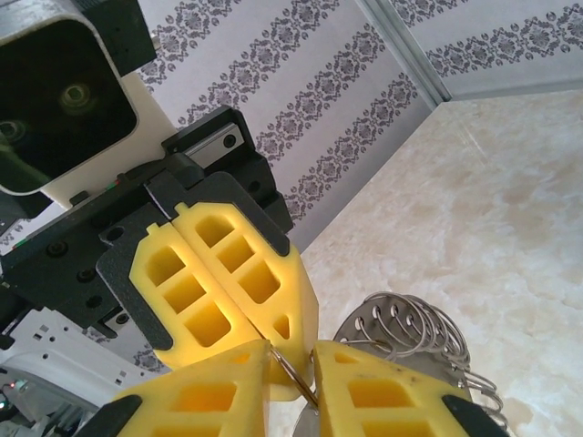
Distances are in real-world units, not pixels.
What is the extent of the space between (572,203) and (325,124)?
1.630 ft

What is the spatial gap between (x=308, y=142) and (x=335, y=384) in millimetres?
751

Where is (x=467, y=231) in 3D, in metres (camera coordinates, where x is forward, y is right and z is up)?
(0.490, 0.242, -0.013)

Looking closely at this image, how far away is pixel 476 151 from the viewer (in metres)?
0.592

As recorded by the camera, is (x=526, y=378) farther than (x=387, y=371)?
Yes

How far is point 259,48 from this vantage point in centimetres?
71.2

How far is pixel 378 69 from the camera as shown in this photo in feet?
2.602

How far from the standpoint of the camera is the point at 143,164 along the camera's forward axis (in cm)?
14.2

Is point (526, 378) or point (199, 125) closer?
point (199, 125)

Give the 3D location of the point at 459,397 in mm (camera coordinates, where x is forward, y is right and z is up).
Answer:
(63, 30, -31)

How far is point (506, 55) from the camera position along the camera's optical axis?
2.043ft

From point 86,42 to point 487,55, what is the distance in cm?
75.0

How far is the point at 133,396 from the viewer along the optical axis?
6.4cm

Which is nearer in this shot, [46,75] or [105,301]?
[46,75]

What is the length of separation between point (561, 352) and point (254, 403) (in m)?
0.363

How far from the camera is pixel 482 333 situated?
37.9cm

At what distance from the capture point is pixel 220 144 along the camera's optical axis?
0.147 meters
